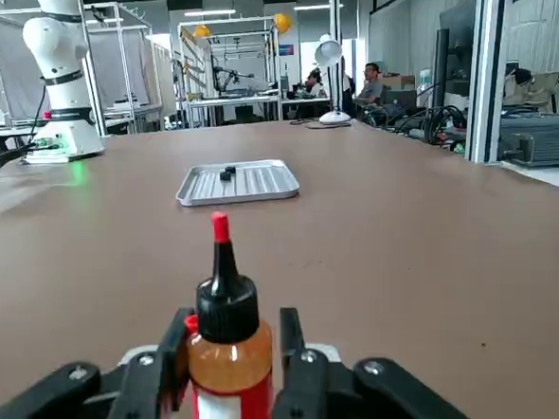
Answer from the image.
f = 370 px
- teleop check: sideways distance from claw to the bottle seen at <230, 338>?
- Left by 0.1 centimetres
- How far does the bottle seen at <230, 338> lie from the point of view of this shot?
[A] 6.0 centimetres
[B] 8.5 centimetres
[C] 17.3 centimetres
[D] 12.1 centimetres
- D
